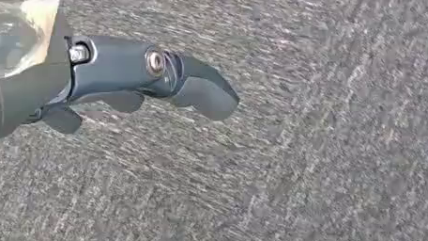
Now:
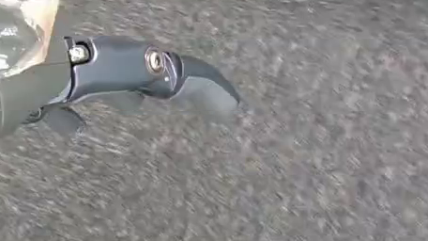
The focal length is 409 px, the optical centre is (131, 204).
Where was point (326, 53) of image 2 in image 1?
[411, 66]
